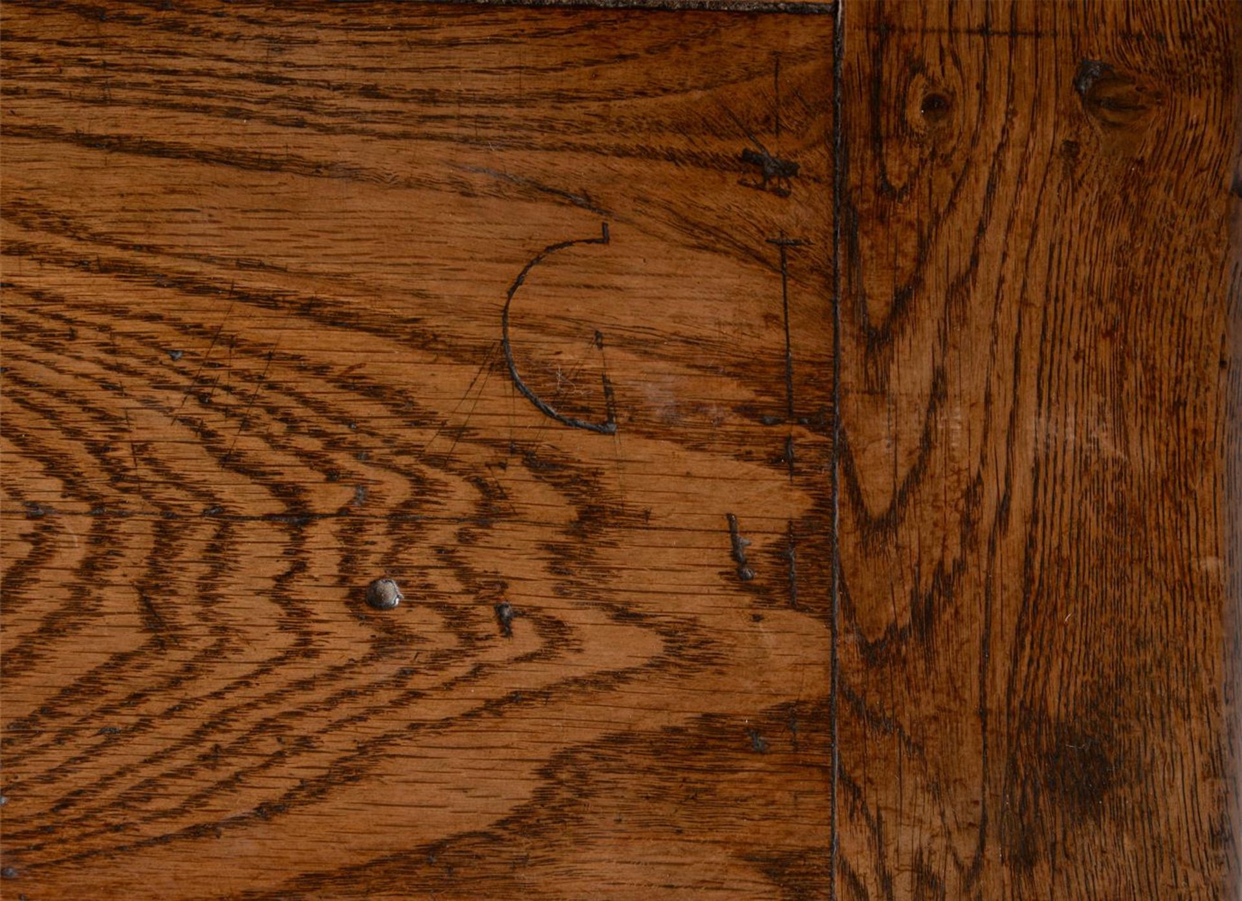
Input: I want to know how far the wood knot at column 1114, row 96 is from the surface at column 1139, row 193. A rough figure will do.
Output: Around 0.02 metres, point to point.
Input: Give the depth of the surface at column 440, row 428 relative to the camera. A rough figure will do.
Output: That's 0.17 metres.
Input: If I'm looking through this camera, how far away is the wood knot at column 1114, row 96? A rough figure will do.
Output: Roughly 0.17 metres.
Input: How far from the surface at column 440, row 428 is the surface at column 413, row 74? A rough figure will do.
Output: That's roughly 0.07 metres.
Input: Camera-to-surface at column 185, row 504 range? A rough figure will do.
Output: Around 0.17 metres.
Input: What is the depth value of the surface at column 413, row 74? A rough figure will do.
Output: 0.17 metres from the camera.
